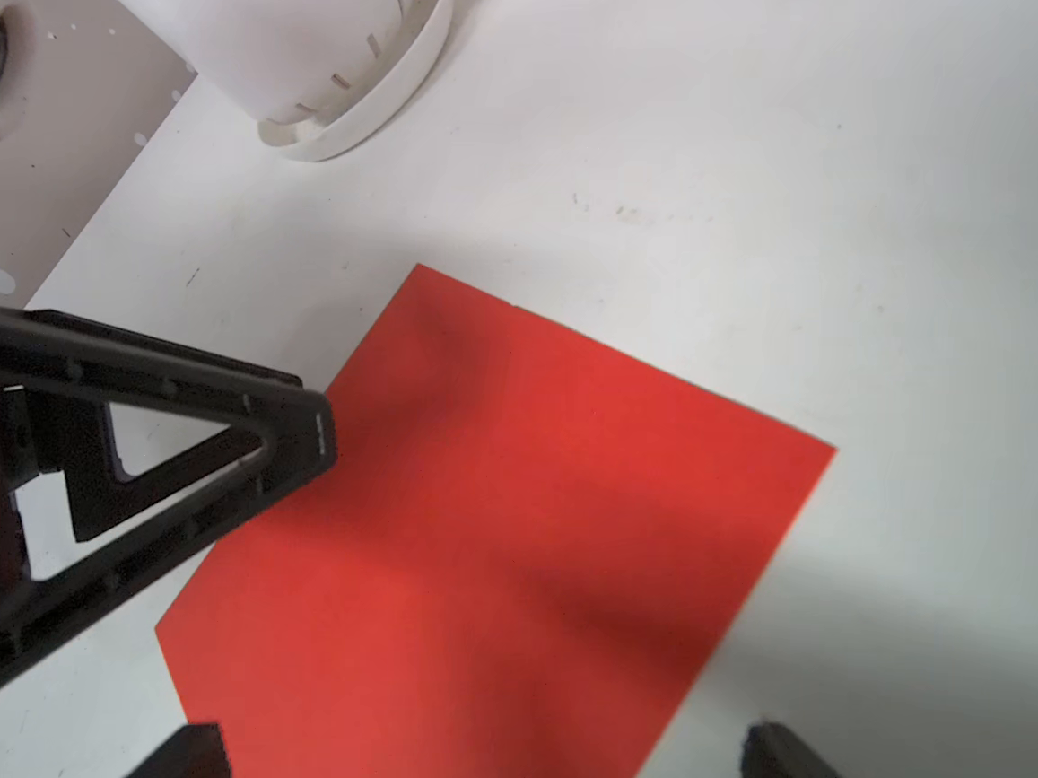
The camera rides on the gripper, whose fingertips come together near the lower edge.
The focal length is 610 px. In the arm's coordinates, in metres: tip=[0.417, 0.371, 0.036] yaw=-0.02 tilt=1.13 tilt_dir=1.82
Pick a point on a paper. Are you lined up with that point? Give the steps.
Paper: pixel (480, 549)
Spot straight below the gripper: (557, 772)
Error right in the image ≈ -0.017 m
Error up in the image ≈ 0.045 m
Image right, in the arm's axes = (cos(yaw), sin(yaw)) = (cos(-0.02), sin(-0.02)) = (1.000, -0.020)
Image up, in the arm's axes = (-sin(yaw), cos(yaw)) = (0.020, 1.000)
Move = error right * image right + error up * image up = -0.017 * (1.000, -0.020) + 0.045 * (0.020, 1.000) = (-0.016, 0.045) m
New position = tip + move = (0.417, 0.371) + (-0.016, 0.045) = (0.401, 0.416) m
Length of the move = sqrt((-0.016)^2 + 0.045^2) = 0.048 m
Lined up (within 0.02 m)? 0.048 >= 0.02, so no
